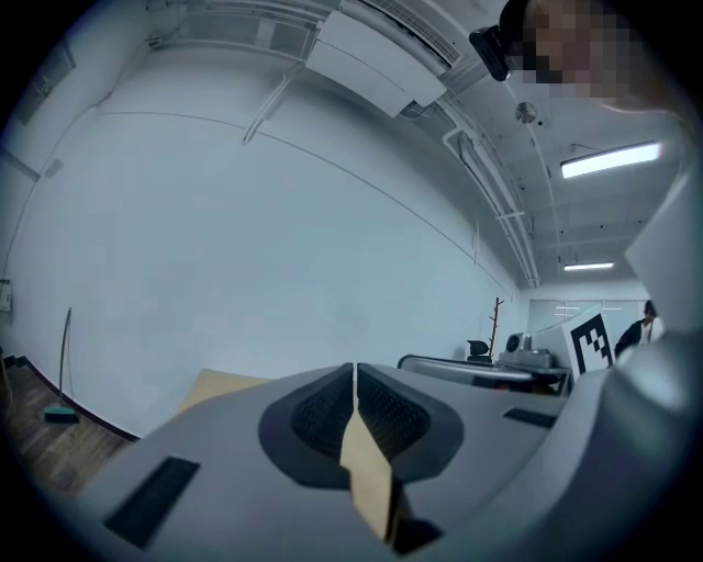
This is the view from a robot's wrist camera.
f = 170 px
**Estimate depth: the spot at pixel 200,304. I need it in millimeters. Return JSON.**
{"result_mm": 615}

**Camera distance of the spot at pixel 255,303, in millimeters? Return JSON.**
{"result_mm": 743}

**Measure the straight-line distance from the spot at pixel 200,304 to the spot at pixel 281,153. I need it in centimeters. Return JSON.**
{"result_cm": 92.3}

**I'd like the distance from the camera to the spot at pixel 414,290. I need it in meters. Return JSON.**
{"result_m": 1.239}

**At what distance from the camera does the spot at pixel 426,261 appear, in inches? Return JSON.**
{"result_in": 51.9}

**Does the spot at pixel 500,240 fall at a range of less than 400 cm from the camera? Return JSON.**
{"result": true}

